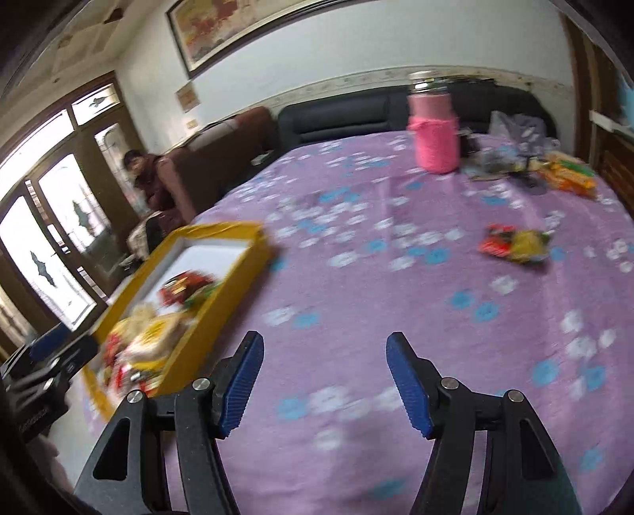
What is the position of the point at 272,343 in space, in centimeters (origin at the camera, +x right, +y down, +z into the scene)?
(-4.9, 6.9, 22.5)

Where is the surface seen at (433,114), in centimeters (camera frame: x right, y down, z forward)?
(17.7, -25.5, 30.4)

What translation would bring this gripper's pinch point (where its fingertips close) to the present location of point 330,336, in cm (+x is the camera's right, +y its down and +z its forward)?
(0.5, 2.1, 8.6)

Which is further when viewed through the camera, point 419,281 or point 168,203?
point 168,203

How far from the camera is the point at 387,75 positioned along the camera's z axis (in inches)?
45.65

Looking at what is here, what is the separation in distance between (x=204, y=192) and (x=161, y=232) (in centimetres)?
59.1

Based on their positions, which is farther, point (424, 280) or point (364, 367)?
point (424, 280)

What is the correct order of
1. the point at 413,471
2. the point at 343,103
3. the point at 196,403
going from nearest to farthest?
1. the point at 196,403
2. the point at 413,471
3. the point at 343,103

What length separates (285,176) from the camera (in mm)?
530

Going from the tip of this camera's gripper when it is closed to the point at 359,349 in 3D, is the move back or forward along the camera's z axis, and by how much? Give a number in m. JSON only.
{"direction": "forward", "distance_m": 0.068}

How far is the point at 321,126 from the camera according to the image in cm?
136.8

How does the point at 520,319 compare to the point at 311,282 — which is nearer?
the point at 520,319

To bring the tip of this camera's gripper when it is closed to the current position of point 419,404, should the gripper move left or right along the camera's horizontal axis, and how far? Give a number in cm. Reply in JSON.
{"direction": "right", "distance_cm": 3.2}

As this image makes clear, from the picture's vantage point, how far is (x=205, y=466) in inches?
1.55

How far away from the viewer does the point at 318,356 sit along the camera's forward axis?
0.20m

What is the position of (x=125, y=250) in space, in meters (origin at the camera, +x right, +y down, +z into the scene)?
(-2.545, -0.274, 2.355)

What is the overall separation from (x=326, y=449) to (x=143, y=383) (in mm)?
210

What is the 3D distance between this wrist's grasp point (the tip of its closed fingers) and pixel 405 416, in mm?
90

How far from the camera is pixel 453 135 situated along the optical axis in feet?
1.05

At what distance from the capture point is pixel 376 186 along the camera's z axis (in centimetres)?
36.8

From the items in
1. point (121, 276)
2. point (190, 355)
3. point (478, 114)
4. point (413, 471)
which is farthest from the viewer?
point (121, 276)

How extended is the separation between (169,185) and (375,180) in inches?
53.58

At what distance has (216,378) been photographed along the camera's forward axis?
78 mm

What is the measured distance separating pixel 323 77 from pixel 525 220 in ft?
5.64

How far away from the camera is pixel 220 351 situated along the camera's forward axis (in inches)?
9.09

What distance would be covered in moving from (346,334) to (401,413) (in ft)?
0.28

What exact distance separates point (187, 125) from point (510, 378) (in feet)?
9.81
